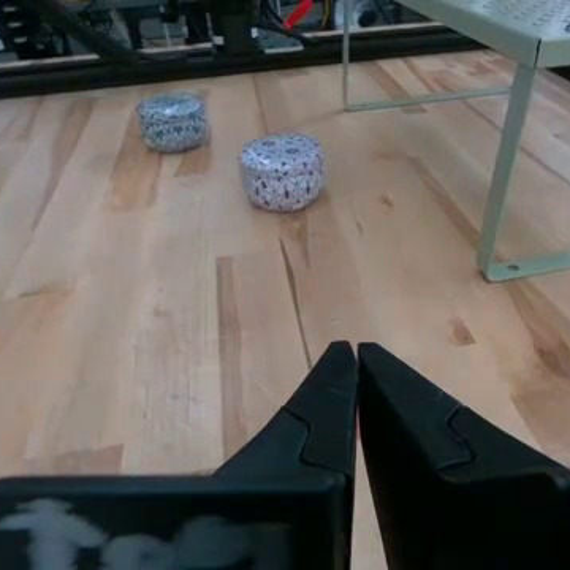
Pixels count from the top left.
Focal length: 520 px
grip width for the round purple-patterned candle stick holder seen at (281, 157) (centimeters): 5.9
depth at the round purple-patterned candle stick holder seen at (281, 157) (centimeters): 36.2
